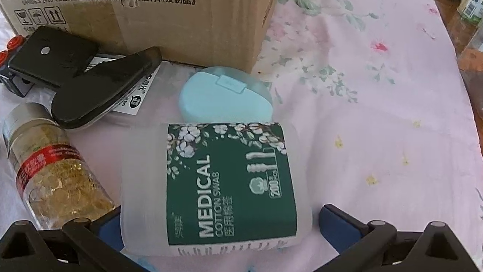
Q1. Of the light blue case seen at (x=225, y=98) and the white cotton swab box seen at (x=218, y=187), which one is farther from the camera? Answer in a sentence.
A1. The light blue case is deeper.

Q2. Edge to edge, how wide is the white cotton swab box seen at (x=218, y=187), in cm? Answer in a sentence.
A2. I'd say 8.1cm.

Q3. For this image, determine the depth of the gold-filled jar seen at (x=52, y=168). (Unit: cm) Tell me briefly.
A3. Roughly 11.6cm.

